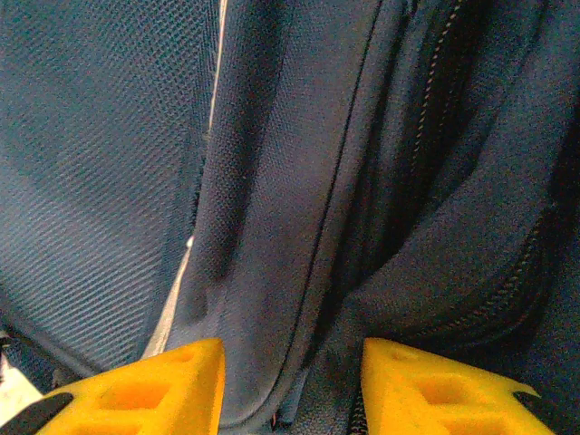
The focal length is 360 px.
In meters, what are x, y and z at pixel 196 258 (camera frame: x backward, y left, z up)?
(-0.115, 0.030, -0.012)

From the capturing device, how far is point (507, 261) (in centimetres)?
7.9

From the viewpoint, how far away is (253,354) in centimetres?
10.7

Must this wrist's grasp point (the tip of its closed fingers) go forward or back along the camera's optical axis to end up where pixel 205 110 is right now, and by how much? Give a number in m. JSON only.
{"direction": "forward", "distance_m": 0.022}

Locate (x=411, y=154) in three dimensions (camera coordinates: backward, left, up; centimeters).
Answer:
(-8.7, -3.0, 1.6)

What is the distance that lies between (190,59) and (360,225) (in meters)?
0.077

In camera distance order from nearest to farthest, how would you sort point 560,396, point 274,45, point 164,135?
point 560,396
point 274,45
point 164,135

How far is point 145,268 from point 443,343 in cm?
10.1

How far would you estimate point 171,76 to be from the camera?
0.395 ft

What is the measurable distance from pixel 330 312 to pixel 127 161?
91 mm

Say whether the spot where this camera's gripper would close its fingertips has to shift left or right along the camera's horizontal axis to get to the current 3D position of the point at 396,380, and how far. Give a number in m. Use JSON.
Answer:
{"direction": "right", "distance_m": 0.020}

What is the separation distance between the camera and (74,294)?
139 mm

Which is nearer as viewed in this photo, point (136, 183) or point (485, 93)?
point (485, 93)

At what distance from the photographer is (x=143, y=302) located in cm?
13.0

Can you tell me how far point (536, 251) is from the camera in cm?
7.8

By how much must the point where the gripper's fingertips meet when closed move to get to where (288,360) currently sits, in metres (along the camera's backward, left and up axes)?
(-0.009, 0.001, -0.005)

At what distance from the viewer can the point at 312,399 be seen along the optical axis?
0.320ft

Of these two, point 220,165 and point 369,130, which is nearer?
point 369,130

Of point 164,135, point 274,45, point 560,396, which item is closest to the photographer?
point 560,396

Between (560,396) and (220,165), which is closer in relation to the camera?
(560,396)

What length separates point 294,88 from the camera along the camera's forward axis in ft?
0.323

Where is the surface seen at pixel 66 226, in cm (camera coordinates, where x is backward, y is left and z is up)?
(-14.0, 8.9, -0.2)

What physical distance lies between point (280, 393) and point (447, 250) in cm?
6.3

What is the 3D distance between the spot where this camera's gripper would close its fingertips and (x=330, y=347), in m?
0.010

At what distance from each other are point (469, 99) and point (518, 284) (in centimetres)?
4.4

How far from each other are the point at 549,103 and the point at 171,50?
0.109 meters

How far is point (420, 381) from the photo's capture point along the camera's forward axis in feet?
0.227
